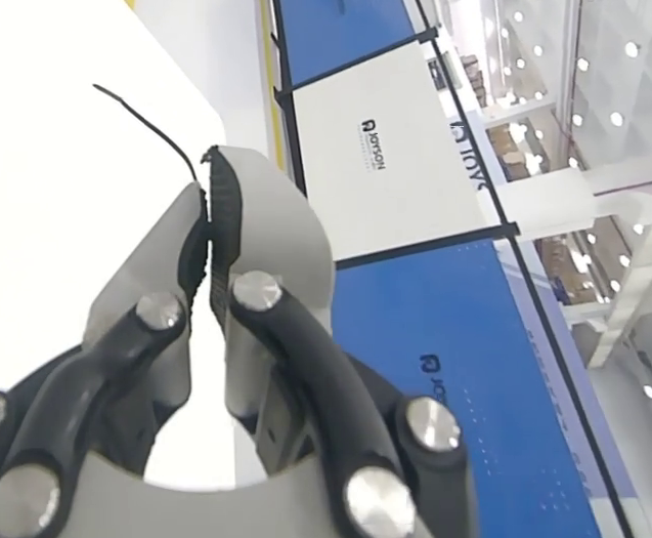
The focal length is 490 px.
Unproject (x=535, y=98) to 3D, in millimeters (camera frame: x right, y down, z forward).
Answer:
(2595, -2234, 6378)

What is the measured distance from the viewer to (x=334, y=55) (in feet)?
9.939

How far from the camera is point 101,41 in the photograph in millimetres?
414

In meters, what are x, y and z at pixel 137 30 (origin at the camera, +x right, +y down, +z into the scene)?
(-0.221, -0.288, 0.484)

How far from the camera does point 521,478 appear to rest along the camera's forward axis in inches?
85.11

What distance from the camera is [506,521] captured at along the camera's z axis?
2.138 metres

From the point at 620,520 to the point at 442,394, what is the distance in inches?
25.36

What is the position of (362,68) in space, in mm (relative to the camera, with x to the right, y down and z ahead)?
(238, -1301, 2932)

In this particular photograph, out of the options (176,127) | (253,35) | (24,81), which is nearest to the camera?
(24,81)

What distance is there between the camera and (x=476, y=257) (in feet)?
8.053

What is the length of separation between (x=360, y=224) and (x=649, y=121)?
14.066 ft

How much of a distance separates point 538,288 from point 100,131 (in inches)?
91.24

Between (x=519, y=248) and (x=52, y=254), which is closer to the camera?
(x=52, y=254)

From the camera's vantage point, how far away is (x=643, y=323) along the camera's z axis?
7.241 meters

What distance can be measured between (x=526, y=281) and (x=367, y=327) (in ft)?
2.396

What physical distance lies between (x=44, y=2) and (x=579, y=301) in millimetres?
7237

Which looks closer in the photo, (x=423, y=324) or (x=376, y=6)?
(x=423, y=324)

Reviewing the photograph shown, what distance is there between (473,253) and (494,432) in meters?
0.773

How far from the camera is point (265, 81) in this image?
2899 millimetres

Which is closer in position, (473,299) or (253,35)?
(473,299)

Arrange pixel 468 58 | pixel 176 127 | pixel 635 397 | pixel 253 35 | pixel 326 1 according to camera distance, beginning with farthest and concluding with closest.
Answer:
1. pixel 635 397
2. pixel 468 58
3. pixel 326 1
4. pixel 253 35
5. pixel 176 127

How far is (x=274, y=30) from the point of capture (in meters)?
3.333

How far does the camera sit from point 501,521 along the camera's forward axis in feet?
7.023
